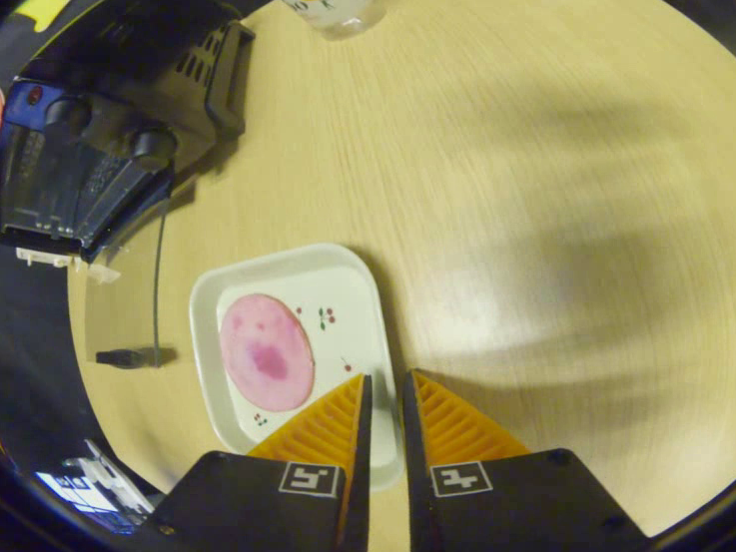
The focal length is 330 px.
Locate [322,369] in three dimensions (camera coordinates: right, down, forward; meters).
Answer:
(-0.026, 0.060, 0.171)

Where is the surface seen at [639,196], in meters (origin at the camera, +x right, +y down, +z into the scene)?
(0.126, -0.039, 0.104)

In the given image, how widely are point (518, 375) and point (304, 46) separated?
324mm

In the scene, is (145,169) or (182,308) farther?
(182,308)

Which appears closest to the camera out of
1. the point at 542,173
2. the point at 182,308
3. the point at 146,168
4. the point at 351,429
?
the point at 351,429

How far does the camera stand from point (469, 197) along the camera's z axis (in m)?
0.144

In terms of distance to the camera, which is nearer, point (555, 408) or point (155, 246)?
point (555, 408)

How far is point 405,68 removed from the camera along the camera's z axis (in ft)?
0.541

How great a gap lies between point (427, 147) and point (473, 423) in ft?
0.491

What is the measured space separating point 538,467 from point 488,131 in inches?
6.48

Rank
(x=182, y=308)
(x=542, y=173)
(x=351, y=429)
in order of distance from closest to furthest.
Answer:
(x=351, y=429), (x=542, y=173), (x=182, y=308)

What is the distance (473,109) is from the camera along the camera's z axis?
0.144 meters

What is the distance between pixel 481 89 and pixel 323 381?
0.207 meters

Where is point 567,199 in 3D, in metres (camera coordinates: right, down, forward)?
(0.091, -0.039, 0.122)

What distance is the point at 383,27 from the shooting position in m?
0.176

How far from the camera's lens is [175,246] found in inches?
10.25

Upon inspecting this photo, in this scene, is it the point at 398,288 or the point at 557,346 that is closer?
the point at 557,346

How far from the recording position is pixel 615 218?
111mm

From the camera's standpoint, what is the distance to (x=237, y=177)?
0.225 meters

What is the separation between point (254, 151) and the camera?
0.220 meters

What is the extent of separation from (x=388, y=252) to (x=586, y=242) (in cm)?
9.7

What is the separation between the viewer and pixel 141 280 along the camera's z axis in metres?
0.287

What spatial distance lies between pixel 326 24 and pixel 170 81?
128mm
